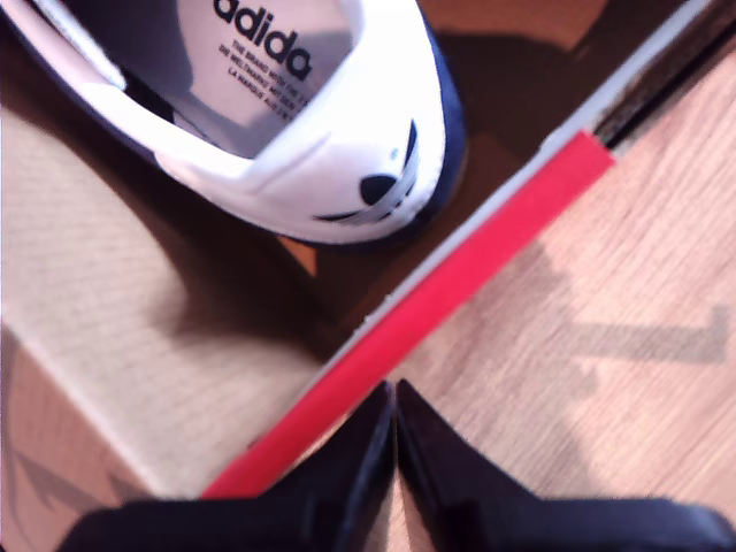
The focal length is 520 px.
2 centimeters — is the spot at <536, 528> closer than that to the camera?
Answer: No
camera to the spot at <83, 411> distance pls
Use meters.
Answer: Approx. 0.085 meters
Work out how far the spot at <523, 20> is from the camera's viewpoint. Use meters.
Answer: Approx. 0.171 meters
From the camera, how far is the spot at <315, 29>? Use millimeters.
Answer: Approx. 144 millimeters
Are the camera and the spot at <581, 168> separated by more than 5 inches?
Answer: No
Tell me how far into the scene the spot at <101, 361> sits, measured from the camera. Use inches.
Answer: Approx. 3.7 inches
